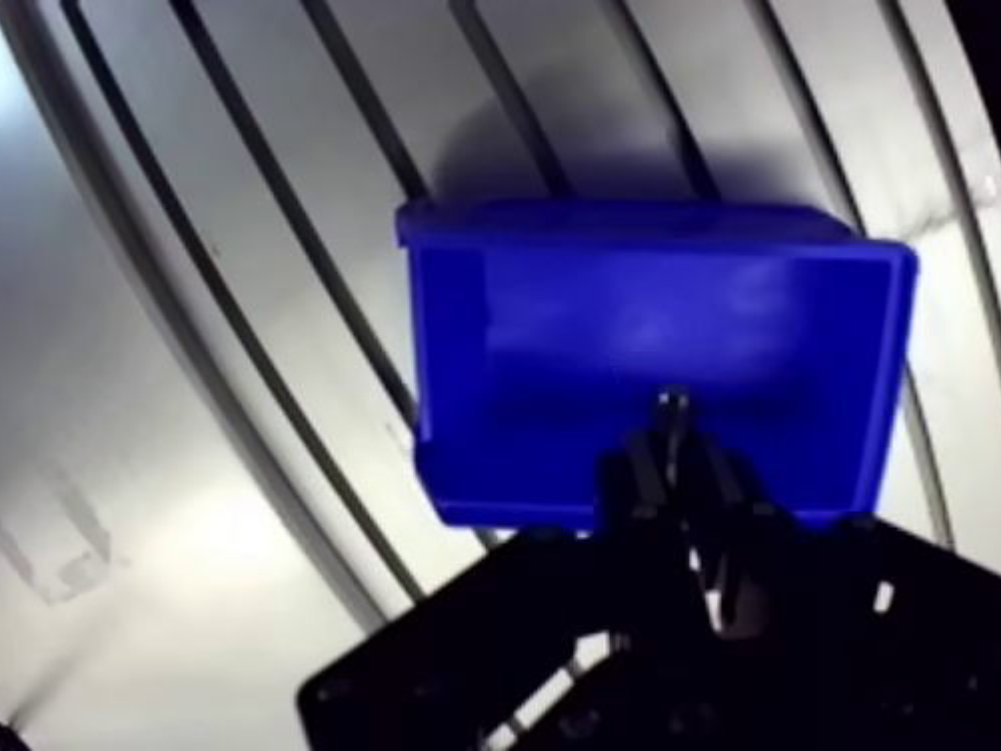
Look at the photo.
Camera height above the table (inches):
12
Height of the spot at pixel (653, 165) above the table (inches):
0
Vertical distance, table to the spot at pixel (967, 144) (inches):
0
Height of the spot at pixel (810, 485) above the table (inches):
2
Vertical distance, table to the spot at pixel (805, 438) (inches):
1
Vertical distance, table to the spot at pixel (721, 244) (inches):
3
